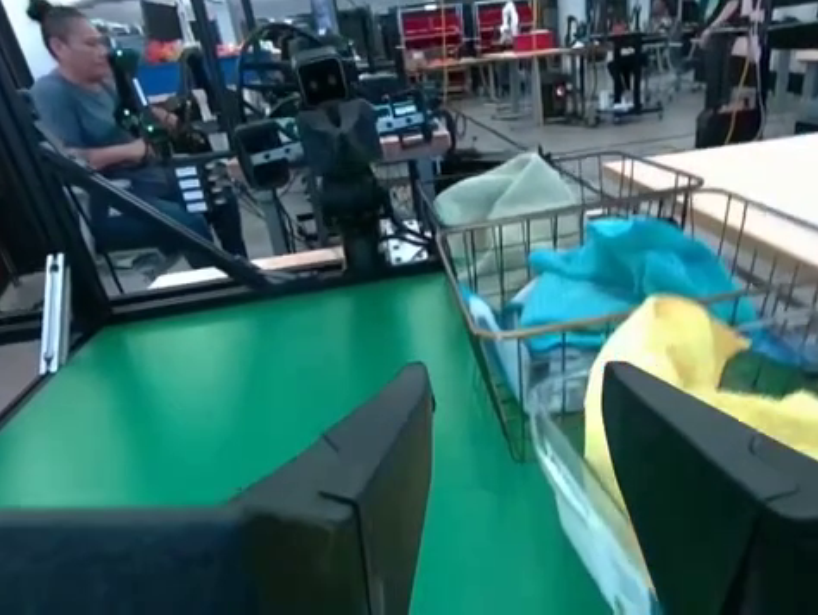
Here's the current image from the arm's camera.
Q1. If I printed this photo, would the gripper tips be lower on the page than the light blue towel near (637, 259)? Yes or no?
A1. Yes

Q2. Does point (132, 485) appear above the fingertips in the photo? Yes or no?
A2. No

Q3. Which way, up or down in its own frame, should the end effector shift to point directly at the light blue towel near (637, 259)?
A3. Down

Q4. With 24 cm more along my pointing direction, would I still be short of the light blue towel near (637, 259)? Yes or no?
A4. Yes

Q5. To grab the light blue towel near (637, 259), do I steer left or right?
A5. Right

